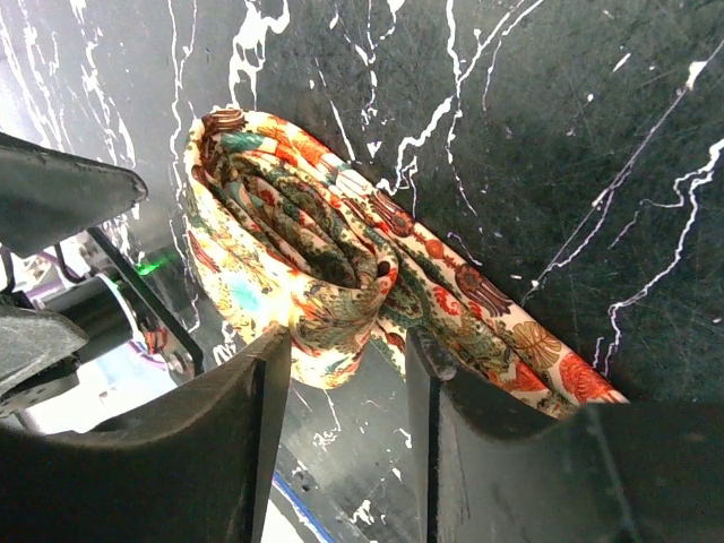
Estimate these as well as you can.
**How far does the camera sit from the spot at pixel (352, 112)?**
around 5.8 inches

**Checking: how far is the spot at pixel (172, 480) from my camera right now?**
around 2.4 inches

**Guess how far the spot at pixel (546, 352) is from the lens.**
around 5.0 inches

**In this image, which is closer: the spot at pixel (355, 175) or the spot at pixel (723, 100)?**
the spot at pixel (723, 100)

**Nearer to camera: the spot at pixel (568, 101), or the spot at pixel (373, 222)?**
the spot at pixel (568, 101)

